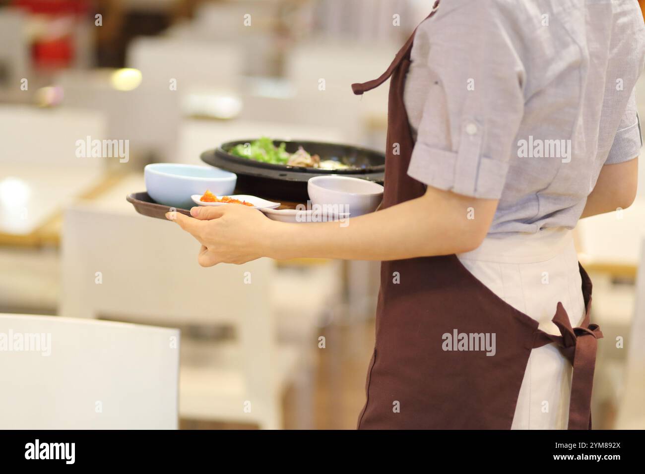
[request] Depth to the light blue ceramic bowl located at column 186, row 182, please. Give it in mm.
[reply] approximately 1540 millimeters
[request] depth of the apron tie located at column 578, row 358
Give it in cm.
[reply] approximately 147.3 centimeters
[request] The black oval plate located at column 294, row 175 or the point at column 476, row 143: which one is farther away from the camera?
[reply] the black oval plate located at column 294, row 175
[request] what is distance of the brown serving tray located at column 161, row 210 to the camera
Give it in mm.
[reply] approximately 1509 millimeters
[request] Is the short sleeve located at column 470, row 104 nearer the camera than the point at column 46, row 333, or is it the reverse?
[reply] the short sleeve located at column 470, row 104
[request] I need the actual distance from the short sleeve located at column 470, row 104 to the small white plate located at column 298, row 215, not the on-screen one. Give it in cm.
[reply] approximately 27.9 centimeters
